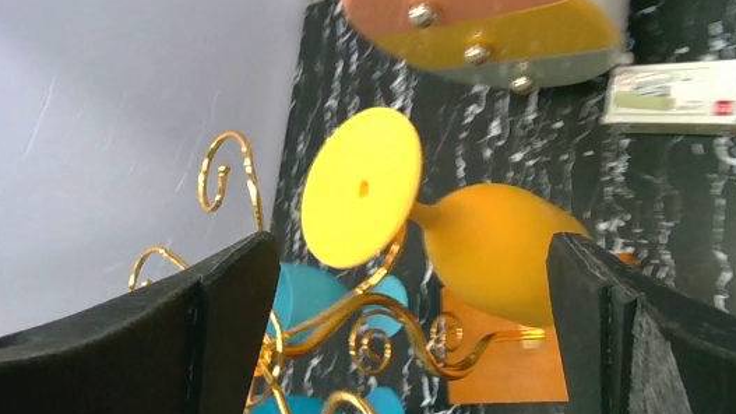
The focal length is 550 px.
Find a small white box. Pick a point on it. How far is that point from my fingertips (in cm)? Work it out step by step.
Where the fingertips would meet: pixel (412, 242), depth: about 14.9 cm
Small white box: pixel (703, 97), depth: about 44.4 cm
Ahead = object depth - fingertip depth = 44.4 - 14.9 = 29.5 cm
Right of the fingertips: about 22.0 cm
Down from the fingertips: about -8.4 cm
Straight-line distance = sqrt(ahead^2 + right^2 + down^2) = sqrt(29.5^2 + 22.0^2 + (-8.4)^2) = 37.7 cm
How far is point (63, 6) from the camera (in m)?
0.69
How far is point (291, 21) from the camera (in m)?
0.95
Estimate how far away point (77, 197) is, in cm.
70.1
